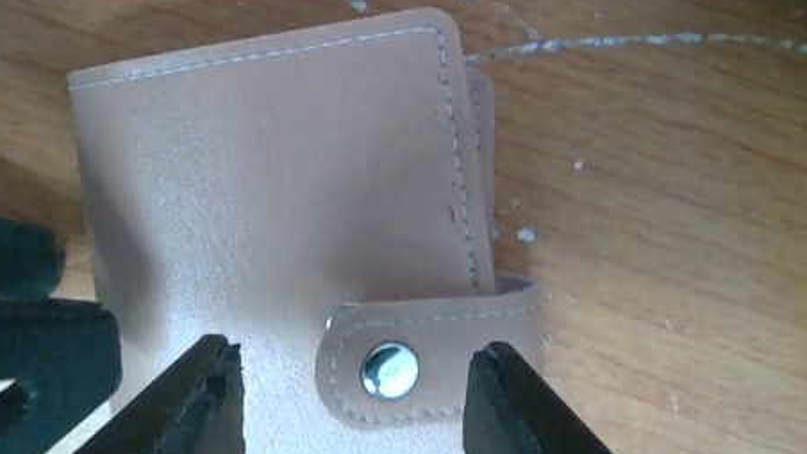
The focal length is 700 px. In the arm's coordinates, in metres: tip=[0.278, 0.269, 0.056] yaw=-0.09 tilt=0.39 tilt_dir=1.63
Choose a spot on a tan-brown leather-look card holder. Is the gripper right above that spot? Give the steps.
Tan-brown leather-look card holder: at (286, 186)
Where the gripper would land: (369, 321)
Gap right in the image ≈ -0.014 m
Gap up in the image ≈ 0.021 m
Image right, in the arm's axes = (cos(yaw), sin(yaw)) = (cos(-0.09), sin(-0.09)) = (0.996, -0.090)
Image up, in the arm's axes = (-sin(yaw), cos(yaw)) = (0.090, 0.996)
Move = gap right × image right + gap up × image up = -0.014 × (0.996, -0.090) + 0.021 × (0.090, 0.996) = (-0.012, 0.022) m
New position = tip + move = (0.278, 0.269) + (-0.012, 0.022) = (0.266, 0.291) m
Length of the move = √((-0.012)² + 0.022²) = 0.025 m
Lined up (within 0.02 m)? 0.025 ≥ 0.02, so no
